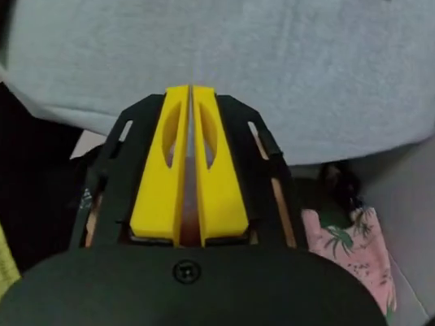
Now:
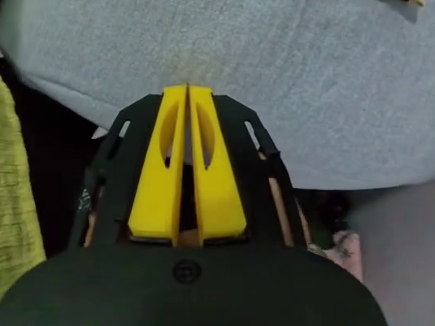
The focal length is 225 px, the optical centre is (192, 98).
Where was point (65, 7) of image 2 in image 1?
[76, 35]
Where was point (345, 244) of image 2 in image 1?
[363, 219]
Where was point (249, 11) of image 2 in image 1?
[248, 15]
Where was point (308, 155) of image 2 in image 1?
[320, 131]
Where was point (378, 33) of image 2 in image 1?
[359, 15]
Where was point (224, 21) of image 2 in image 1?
[228, 27]
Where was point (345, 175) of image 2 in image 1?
[355, 143]
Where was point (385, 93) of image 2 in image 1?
[375, 64]
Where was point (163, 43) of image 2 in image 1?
[177, 55]
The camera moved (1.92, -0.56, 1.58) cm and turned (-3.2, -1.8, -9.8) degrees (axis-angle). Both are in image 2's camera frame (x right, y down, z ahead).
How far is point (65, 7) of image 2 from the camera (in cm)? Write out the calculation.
In image 1: (76, 35)
Lens distortion: too large to triangulate
Depth by eye ≈ 15.4 cm
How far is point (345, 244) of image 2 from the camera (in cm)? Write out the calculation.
In image 1: (363, 219)
Lens distortion: too large to triangulate
Depth by eye ≈ 45.8 cm
